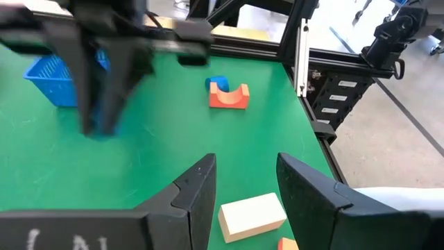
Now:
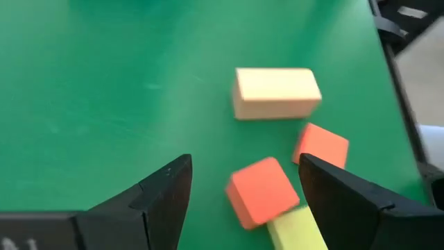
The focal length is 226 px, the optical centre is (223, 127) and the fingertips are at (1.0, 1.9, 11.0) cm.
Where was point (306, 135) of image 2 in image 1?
[280, 247]
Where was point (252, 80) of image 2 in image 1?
[234, 212]
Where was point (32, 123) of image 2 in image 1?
out of view
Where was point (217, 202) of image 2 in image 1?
out of view
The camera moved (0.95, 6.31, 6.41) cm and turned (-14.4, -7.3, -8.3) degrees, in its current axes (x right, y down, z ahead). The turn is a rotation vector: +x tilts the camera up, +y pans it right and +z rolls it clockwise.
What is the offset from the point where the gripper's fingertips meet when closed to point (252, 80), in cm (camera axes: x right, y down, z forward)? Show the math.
In image 1: (234, 212)
Lens distortion: small
With the camera's turn undone = (234, 212) rotated by (14.4, 7.3, 8.3) degrees = (254, 155)
Parallax in y = 155 - 80 = 75 px
Pixels from centre = 155 - 127 = 28 px
Depth = (focal length · move down - pixels from centre · move ahead) / parallax = (226 · 6.31 - 28 · 6.41) / 75 = (1426.06 - 179.48) / 75 = 1246.58 / 75 = 16.6 cm
Right of the camera = (x - centre x) · depth / focal length = (252 - 223) · 16.6 / 226 = 2.1 cm
Down from the camera = (y - centre y) · depth / focal length = (80 - 127) · 16.6 / 226 = -3.5 cm
Offset = (right, down, depth) - fingertips = (2.1, -3.5, 16.6) - (1.0, 1.9, 11.0) = (1.1, -5.4, 5.6) cm
Between the fingers? no
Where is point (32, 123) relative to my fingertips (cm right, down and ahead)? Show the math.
In image 1: out of view, so can't triangulate
Depth by eye ≈ 15.7 cm
Right of the camera ≈ -13.5 cm
Down from the camera ≈ -0.3 cm
Offset = (right, down, depth) - fingertips = (-13.5, -0.3, 15.7) - (1.0, 1.9, 11.0) = (-14.5, -2.2, 4.7) cm
Between the fingers? no
